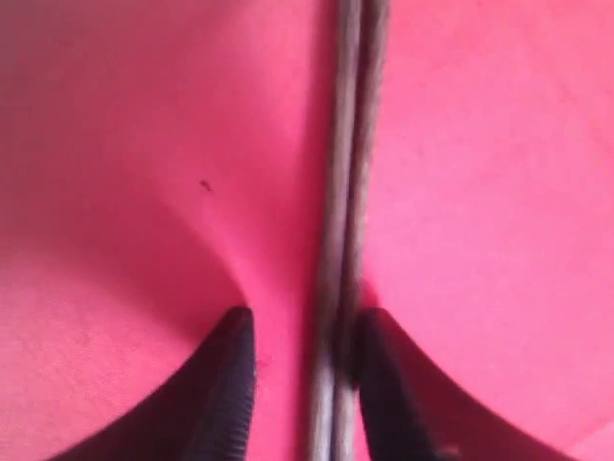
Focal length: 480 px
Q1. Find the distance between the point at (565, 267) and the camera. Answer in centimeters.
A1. 11.9

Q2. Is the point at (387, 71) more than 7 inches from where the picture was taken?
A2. No

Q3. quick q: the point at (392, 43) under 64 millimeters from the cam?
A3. No

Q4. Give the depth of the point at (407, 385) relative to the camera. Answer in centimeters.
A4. 8.3

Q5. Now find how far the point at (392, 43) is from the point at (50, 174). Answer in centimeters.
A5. 8.1

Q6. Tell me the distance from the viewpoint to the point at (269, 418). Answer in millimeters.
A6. 126

